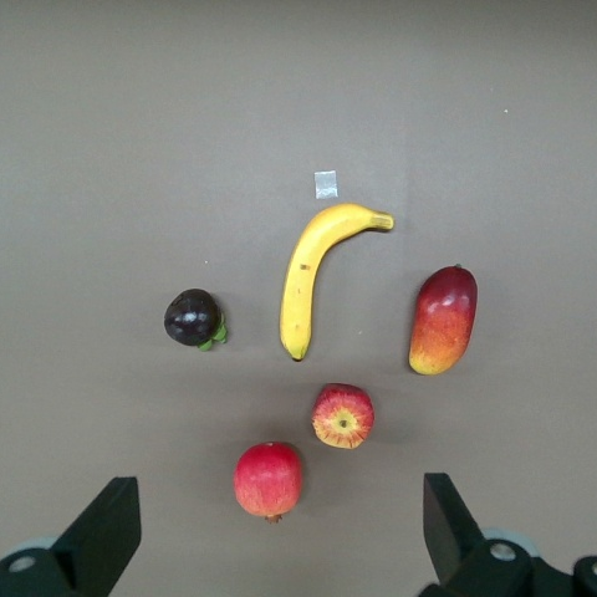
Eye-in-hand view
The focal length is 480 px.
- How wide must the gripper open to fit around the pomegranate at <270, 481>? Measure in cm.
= 7.4
